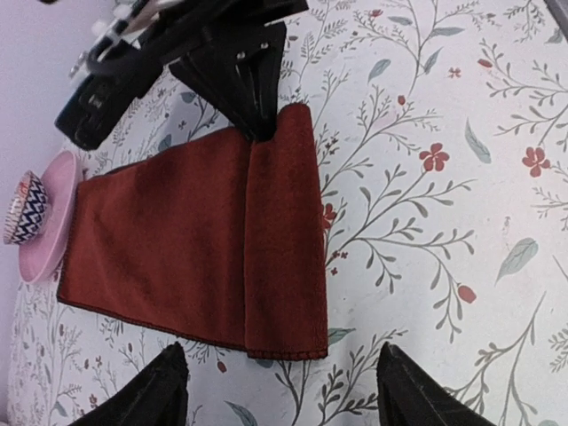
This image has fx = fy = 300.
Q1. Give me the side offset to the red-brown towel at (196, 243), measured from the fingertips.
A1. Just about 58 millimetres left.

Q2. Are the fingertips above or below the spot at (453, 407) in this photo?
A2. The fingertips appear above the spot at (453, 407) in the photo.

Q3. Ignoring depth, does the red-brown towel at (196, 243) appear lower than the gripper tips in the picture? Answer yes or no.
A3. No.

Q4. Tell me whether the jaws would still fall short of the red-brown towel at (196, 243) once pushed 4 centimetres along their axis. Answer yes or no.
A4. yes

